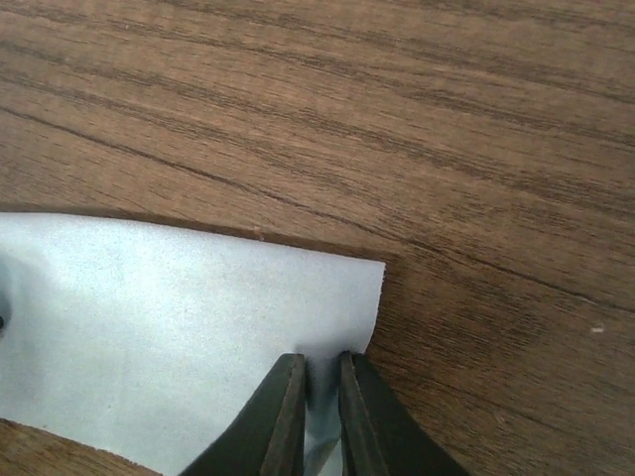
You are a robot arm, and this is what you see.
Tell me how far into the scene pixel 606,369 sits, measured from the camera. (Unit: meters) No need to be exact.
0.09
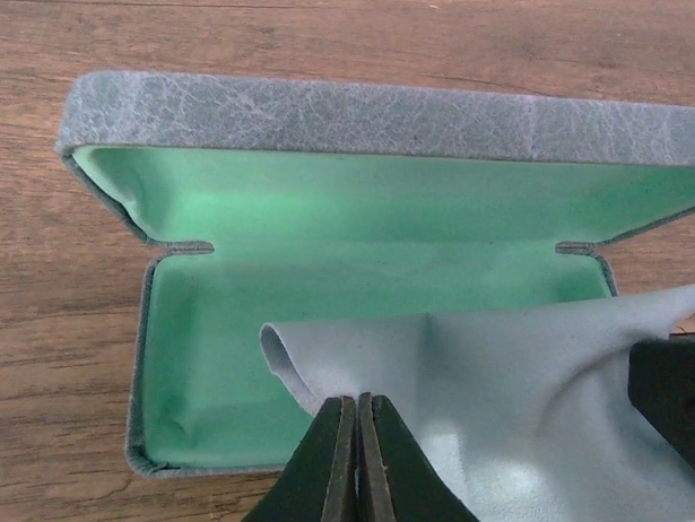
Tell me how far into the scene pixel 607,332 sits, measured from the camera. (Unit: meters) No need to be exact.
0.11
